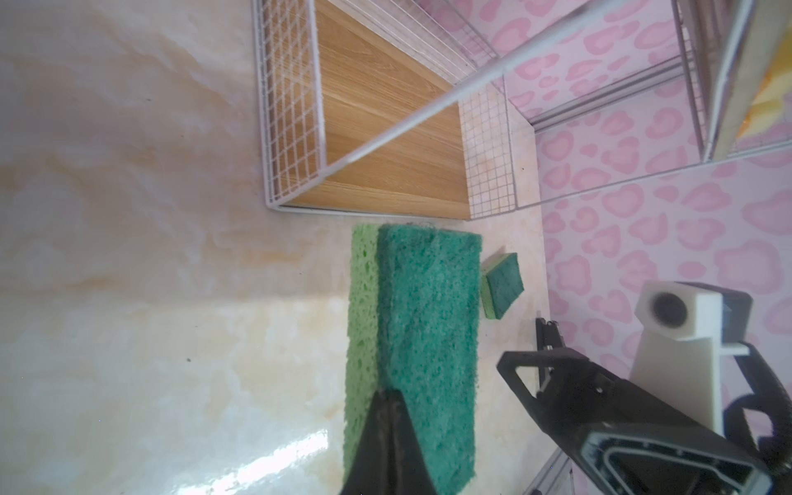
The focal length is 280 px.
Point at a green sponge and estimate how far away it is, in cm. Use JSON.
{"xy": [501, 281], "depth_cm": 45.0}
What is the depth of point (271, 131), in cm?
22.2
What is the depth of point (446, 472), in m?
0.098
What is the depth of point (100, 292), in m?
0.146
